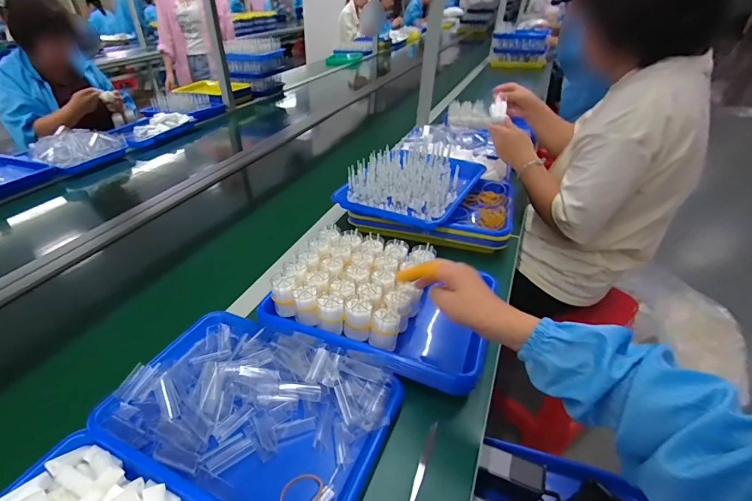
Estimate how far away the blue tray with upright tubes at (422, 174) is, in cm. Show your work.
Edges: (332, 196), (484, 167)
True size ~ 35.2 cm
Size in pixels = sqrt((484 - 332)**2 + (196 - 167)**2) = 155 px
Focal length ~ 370 px
Depth = focal length * true size / size in pixels = 370 * 35.2 / 155 = 84.0 cm
